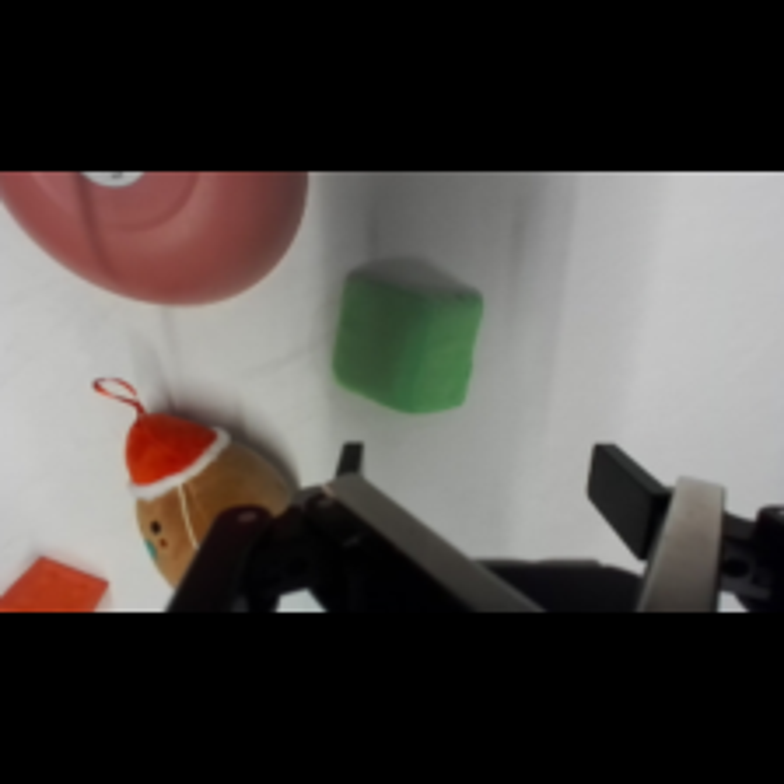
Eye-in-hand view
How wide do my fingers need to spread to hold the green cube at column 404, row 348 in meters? About 0.090 m.
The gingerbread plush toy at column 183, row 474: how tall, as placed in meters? About 0.078 m.
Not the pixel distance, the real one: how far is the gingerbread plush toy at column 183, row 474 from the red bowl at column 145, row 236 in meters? About 0.135 m.
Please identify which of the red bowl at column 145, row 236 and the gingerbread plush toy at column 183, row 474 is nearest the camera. The red bowl.
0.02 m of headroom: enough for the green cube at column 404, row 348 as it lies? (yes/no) No.
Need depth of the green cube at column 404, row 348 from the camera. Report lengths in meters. About 0.263 m.
